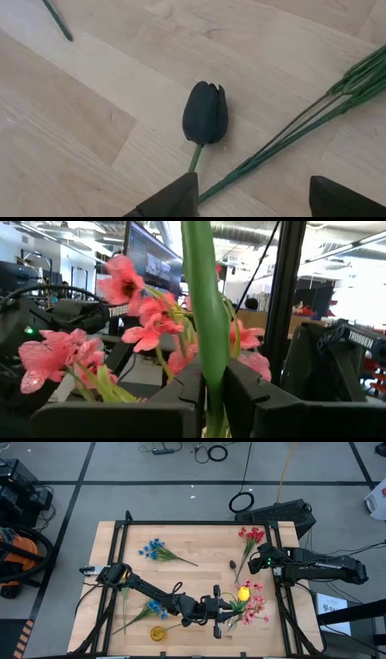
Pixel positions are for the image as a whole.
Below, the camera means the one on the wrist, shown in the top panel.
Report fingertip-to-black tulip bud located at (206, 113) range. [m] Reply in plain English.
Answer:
That's about 0.104 meters.
